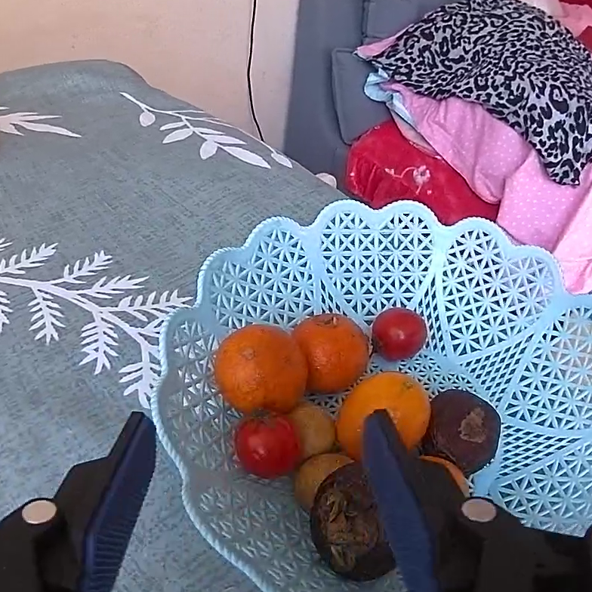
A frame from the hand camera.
To close the gap between the large orange at pixel <257, 363> and the small red tomato at pixel <399, 332> by moving only the small red tomato at pixel <399, 332>, which way should the arm slide it in the image, right or left? Format: JSON
=> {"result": "left"}
Trimming a strip off just one side edge, which side, right or left, would you crop to cut out the small red tomato at pixel <399, 332> but keep the large orange at pixel <257, 363>? Format: JSON
=> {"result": "right"}
After spinning the image a full circle, would the pale mint lattice basket at pixel <538, 349> lie left or right of centre? Format: JSON
=> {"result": "right"}
